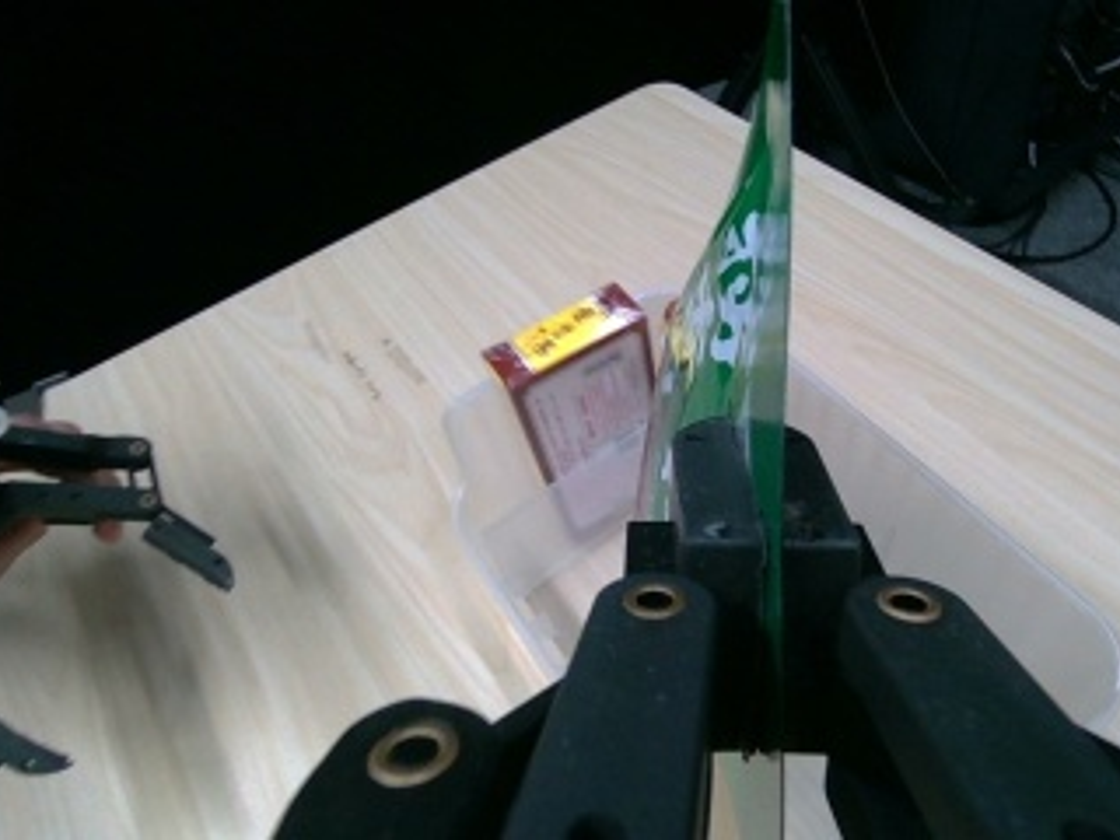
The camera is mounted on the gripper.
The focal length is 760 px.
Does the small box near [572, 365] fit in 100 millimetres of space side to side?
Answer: Yep
